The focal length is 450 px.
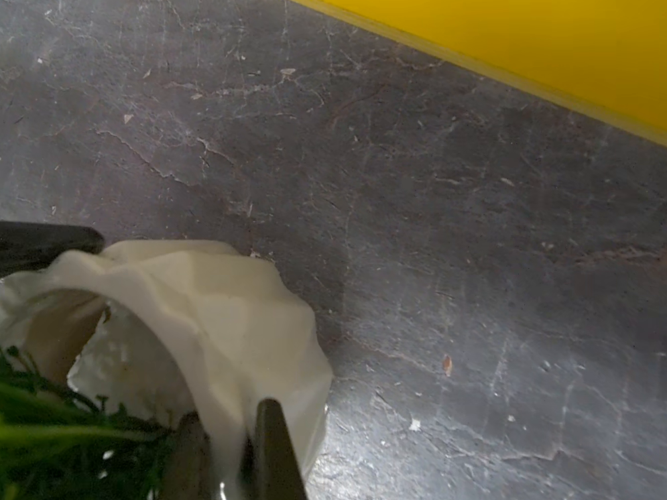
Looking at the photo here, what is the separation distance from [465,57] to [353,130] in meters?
0.047

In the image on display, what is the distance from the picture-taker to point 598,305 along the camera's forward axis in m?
0.183

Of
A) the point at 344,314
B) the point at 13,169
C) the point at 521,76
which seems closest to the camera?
the point at 521,76

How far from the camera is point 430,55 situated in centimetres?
18.9

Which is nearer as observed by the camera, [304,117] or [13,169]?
[304,117]

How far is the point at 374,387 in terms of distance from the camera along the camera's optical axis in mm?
197

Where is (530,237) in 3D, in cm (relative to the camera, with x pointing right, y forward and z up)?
(6.7, 18.6, 0.6)

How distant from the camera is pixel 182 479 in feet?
0.255

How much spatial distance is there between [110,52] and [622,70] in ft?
0.722

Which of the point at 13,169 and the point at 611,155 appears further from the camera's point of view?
the point at 13,169

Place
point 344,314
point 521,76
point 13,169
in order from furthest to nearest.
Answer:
1. point 13,169
2. point 344,314
3. point 521,76

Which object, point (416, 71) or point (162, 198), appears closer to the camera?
point (416, 71)

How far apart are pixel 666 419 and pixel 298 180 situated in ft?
0.462

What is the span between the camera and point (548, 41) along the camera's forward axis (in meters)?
0.173

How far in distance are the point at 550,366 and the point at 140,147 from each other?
192 millimetres

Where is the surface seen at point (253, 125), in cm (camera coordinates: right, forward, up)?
(-3.8, 20.2, 5.4)

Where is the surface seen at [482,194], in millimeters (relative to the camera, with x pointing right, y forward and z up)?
(53, 188, 21)

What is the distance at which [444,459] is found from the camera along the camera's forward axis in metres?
0.193

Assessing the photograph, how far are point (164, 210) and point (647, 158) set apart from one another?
7.40 inches

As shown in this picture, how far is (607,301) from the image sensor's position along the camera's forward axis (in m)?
0.183

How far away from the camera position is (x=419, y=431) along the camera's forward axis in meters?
0.194

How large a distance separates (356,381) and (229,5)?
0.169 m

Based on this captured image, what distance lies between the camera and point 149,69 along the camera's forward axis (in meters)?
0.212
